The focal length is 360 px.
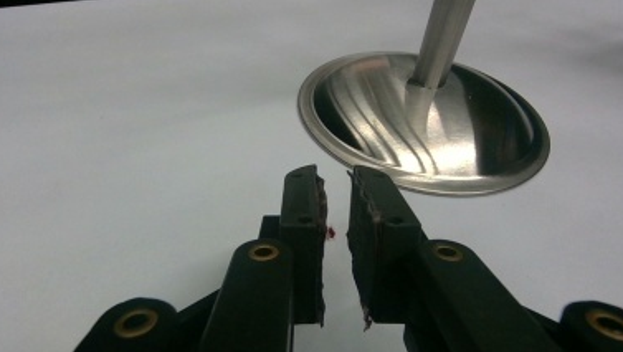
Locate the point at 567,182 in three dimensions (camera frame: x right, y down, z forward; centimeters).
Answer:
(13.1, 0.3, 18.6)

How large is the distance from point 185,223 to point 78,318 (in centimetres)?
5.0

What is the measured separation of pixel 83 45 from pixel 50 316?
21.7 centimetres

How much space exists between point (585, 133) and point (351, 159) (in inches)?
5.92

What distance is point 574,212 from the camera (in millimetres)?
171

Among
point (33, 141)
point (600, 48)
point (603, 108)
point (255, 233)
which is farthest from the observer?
point (600, 48)

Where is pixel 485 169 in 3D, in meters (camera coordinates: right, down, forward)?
(0.088, -0.003, 0.184)

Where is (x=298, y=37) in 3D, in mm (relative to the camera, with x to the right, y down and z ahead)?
(-11, -112, 292)

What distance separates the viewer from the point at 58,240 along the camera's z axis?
13.9cm

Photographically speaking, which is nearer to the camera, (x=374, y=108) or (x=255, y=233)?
(x=255, y=233)

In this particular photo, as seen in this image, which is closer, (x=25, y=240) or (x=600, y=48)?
(x=25, y=240)

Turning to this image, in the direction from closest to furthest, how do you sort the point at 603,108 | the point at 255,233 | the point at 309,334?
the point at 309,334
the point at 255,233
the point at 603,108

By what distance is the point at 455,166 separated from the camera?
18.3 cm

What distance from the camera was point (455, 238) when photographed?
6.08 inches

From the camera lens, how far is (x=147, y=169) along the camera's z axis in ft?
0.56

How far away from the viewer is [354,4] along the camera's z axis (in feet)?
1.17

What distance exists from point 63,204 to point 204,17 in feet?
0.71

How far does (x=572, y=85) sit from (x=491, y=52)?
64 mm

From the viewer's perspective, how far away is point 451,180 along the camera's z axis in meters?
0.18

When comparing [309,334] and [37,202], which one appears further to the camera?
[37,202]

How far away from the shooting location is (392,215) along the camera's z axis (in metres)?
0.08

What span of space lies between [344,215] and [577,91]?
0.694 feet

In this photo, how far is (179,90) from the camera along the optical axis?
22.4 cm
